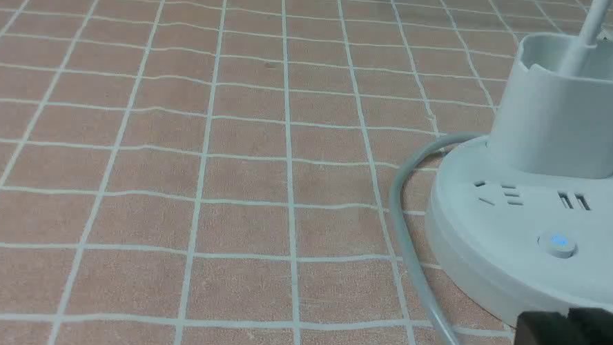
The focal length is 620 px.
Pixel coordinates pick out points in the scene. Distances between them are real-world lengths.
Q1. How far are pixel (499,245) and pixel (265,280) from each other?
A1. 108 mm

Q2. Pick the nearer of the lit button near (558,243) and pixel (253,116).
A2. the lit button near (558,243)

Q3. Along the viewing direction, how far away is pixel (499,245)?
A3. 278 mm

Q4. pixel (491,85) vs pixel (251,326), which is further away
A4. pixel (491,85)

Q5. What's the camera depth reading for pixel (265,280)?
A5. 289 mm

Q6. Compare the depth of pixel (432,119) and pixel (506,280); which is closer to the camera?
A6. pixel (506,280)

